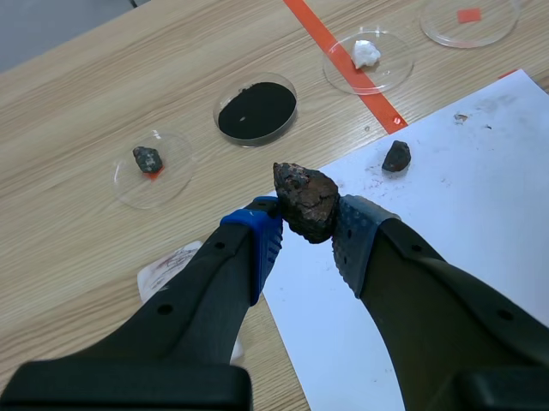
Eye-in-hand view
Which of the rough brown-black mineral chunk at pixel (305, 199) and the dark mineral at pixel (395, 157) is at the greater distance from the camera? -> the dark mineral
How far away from the viewer does point (157, 233) sit? -> about 31.6cm
Is point (298, 211) more remote from the camera than point (515, 312)? -> yep
Checking: how far is point (163, 396) from my camera right now? -> about 4.8cm
Can you tell me which is farther away, point (509, 309) or point (378, 69)? -> point (378, 69)
camera to point (450, 189) distance pls -> about 27.5cm
Judging from the image, how far is the rough brown-black mineral chunk at pixel (305, 199) from the dark mineral at pixel (395, 157)? -> about 17.7cm
Measure how far point (509, 309) and point (378, 69) are from each other. -> about 32.3cm
